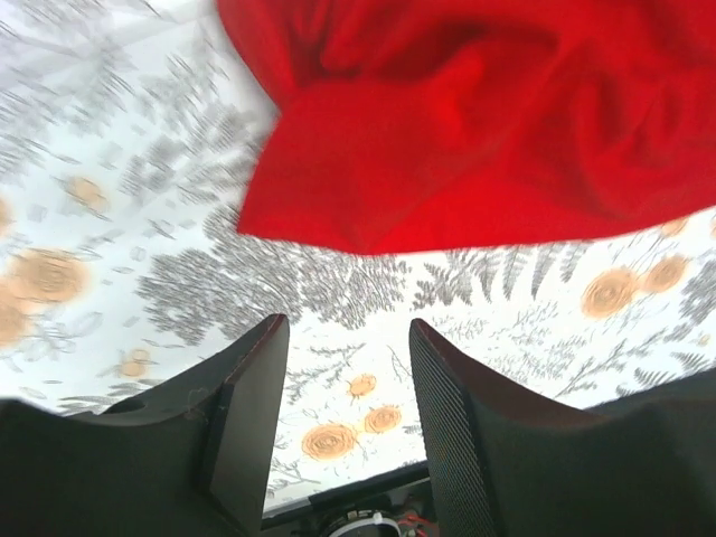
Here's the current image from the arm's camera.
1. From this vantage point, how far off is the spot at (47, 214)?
Approx. 0.196 m.
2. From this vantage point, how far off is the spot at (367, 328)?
Approx. 0.264 m.
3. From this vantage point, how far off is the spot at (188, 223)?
Approx. 0.211 m.
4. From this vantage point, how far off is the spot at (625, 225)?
Approx. 0.260 m.
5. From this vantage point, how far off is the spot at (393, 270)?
Approx. 0.247 m.
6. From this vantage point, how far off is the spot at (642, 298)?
Approx. 0.297 m.
